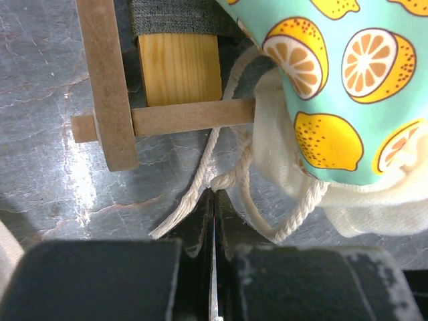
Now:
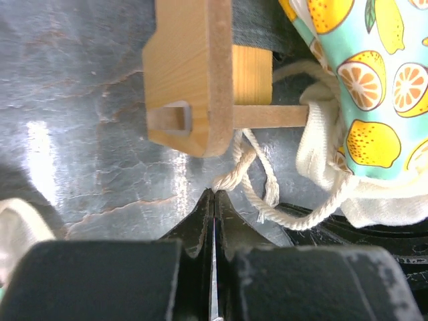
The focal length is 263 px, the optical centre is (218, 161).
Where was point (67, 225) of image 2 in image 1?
[40, 232]
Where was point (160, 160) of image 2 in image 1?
hidden
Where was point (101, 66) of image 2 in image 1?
[59, 66]
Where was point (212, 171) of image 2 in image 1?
[194, 169]
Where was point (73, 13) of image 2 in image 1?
[23, 12]
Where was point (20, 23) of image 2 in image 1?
out of view
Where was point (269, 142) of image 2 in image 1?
hidden
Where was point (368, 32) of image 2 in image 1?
out of view
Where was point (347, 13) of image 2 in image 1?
out of view
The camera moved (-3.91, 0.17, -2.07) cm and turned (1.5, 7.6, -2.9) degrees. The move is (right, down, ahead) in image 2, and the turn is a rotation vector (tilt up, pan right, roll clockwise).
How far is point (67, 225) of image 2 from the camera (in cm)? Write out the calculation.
In image 1: (40, 232)
Lens distortion: small
Without the rotation = (40, 232) rotated by (-1.5, -7.6, 2.9) degrees = (-22, 237)
Shift in x = -22 - 67 = -89 px
Pixels from centre = -22 - 218 = -240 px
Depth = (focal length × move right - pixels from centre × move ahead) / shift = (263 × (-3.91) - (-240) × (-2.07)) / (-89) = (-1028.33 - 496.8) / (-89) = -1525.13 / (-89) = 17.1 cm
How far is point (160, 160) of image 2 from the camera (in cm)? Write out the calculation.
In image 1: hidden, so can't triangulate
Depth by eye ≈ 19.3 cm
